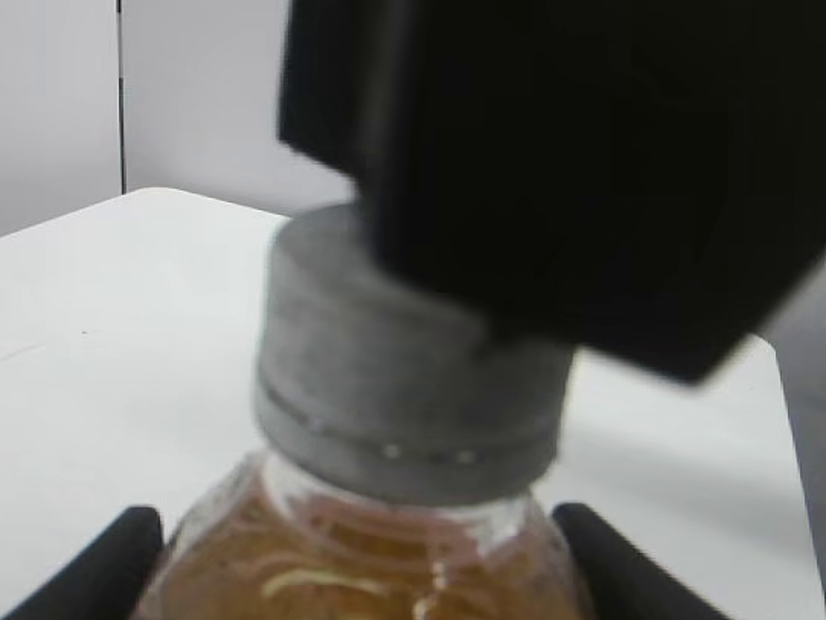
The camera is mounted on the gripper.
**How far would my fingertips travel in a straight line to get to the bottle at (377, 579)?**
About 1.8 inches from the bottle at (377, 579).

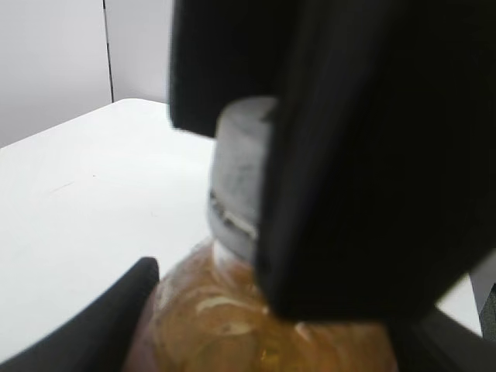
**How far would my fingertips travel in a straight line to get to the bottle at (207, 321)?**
About 1.8 inches from the bottle at (207, 321).

